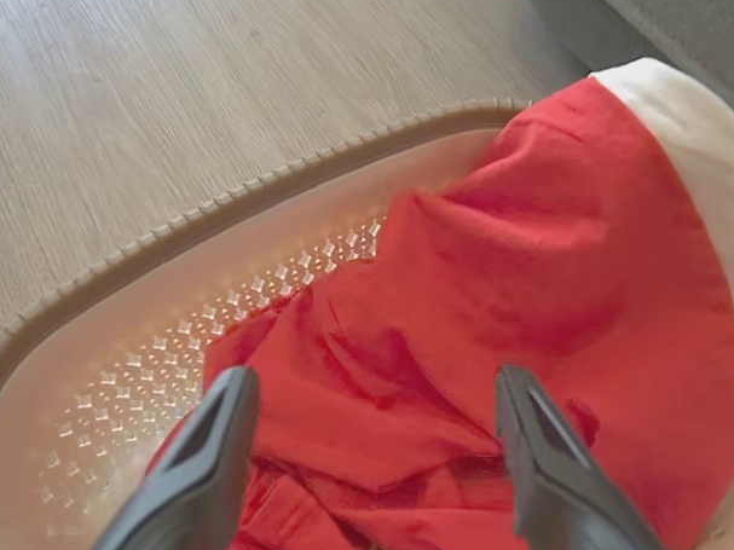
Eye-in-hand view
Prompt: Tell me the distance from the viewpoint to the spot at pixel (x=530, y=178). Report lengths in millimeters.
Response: 233

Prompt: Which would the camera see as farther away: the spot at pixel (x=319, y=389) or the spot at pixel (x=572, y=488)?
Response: spot at pixel (x=319, y=389)

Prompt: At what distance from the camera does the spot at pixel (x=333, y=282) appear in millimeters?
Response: 262

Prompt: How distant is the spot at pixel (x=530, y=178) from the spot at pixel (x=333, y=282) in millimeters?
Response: 94

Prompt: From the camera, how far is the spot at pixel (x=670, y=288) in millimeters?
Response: 223

